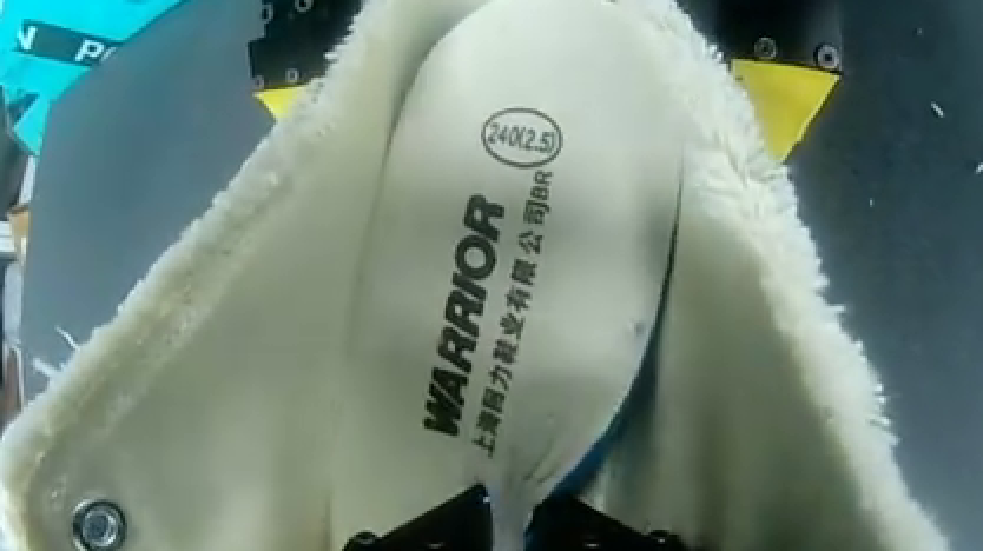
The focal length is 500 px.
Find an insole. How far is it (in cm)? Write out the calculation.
Location: (508, 302)
Edges: (351, 347), (621, 412)
Size in the image = sqrt((621 - 351)**2 + (412 - 347)**2) = 278 px
Physical size ~ 6.1 cm
Distance = focal length * physical size / size in the image = 500 * 6.1 / 278 = 11.0 cm
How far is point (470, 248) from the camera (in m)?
0.10
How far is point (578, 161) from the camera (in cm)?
9.5
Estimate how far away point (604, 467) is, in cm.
10.3
